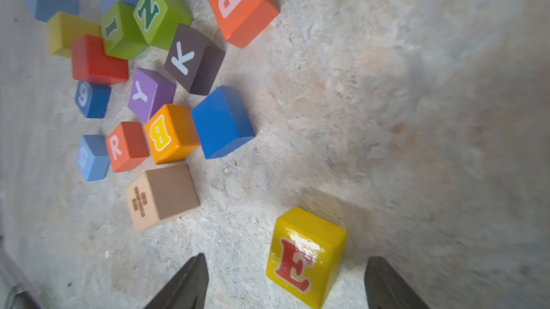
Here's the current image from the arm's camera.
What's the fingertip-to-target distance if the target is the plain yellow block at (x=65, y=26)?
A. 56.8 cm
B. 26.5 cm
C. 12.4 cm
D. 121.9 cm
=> B.
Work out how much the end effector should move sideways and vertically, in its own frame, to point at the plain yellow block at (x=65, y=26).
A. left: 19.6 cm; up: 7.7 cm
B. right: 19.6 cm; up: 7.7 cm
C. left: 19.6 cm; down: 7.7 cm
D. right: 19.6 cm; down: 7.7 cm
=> A.
